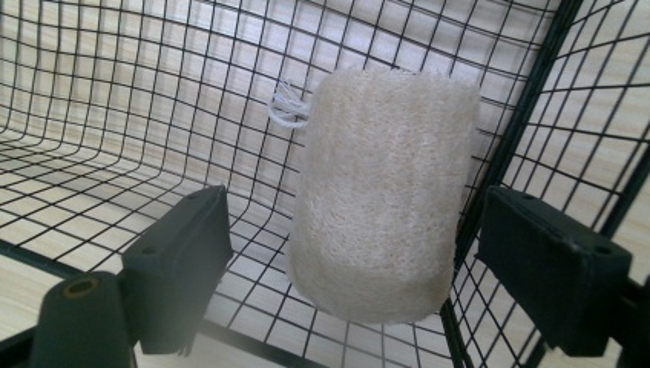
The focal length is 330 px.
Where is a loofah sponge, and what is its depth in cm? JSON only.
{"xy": [382, 190], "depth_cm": 10.0}
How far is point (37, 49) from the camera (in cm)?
18.5
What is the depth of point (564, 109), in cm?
14.2
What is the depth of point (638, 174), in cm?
7.4
